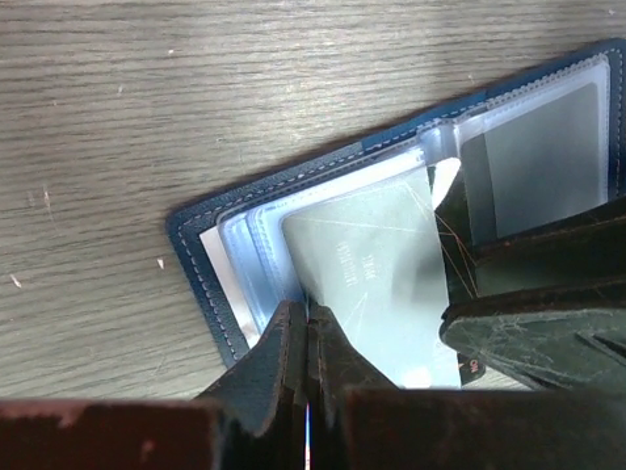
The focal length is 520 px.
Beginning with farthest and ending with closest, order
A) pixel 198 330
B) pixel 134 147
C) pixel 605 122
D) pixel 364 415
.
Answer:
pixel 605 122
pixel 198 330
pixel 134 147
pixel 364 415

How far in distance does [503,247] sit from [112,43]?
119 millimetres

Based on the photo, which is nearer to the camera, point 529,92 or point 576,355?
point 576,355

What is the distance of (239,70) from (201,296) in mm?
61

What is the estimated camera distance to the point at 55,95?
114mm

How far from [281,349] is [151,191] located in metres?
0.055

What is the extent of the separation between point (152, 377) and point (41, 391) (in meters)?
0.029

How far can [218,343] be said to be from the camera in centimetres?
15.1

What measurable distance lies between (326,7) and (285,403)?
98 mm

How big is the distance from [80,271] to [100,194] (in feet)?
0.068

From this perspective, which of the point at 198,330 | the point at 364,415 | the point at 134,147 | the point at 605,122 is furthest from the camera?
the point at 605,122

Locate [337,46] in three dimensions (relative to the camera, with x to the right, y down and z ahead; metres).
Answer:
(0.006, -0.049, 0.135)

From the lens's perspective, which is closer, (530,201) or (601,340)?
(601,340)

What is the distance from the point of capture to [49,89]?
113mm

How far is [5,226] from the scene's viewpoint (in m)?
0.120

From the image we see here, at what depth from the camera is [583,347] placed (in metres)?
0.131

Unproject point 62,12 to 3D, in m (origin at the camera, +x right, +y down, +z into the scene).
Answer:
(-0.053, -0.047, 0.109)

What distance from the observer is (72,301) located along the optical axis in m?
0.132

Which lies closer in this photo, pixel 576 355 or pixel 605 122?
pixel 576 355

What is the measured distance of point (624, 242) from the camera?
0.142 m

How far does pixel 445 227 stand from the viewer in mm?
155

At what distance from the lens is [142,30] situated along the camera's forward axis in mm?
116

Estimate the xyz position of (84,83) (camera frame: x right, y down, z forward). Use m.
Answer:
(-0.051, -0.034, 0.115)
